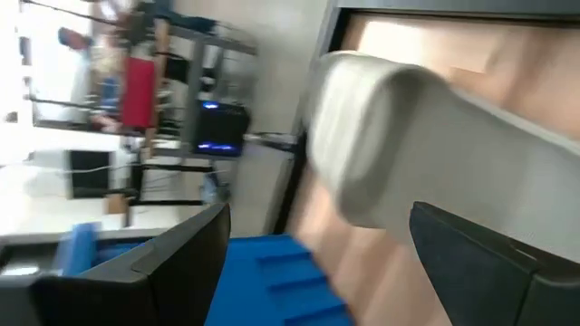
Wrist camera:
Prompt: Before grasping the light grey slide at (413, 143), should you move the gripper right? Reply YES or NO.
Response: YES.

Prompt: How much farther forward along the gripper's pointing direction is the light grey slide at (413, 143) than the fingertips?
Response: Approx. 8.1cm.

